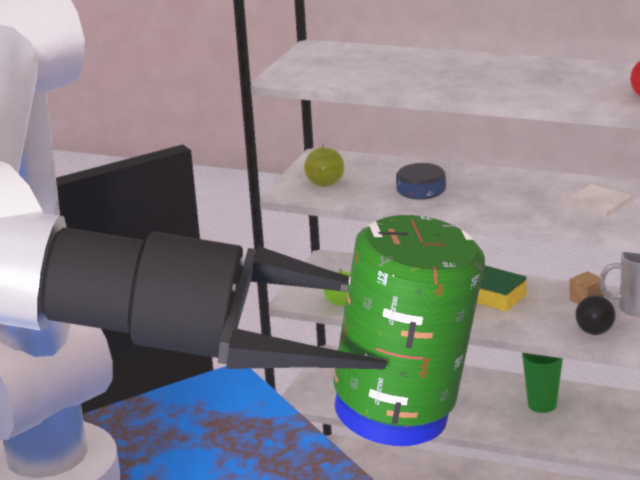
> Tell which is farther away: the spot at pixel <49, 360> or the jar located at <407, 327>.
spot at pixel <49, 360>
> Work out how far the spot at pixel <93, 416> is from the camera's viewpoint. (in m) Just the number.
1.5
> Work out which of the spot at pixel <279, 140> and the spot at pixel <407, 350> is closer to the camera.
spot at pixel <407, 350>
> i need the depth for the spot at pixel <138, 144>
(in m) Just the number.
4.5
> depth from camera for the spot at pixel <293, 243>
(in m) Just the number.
3.9
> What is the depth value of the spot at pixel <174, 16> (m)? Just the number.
4.2
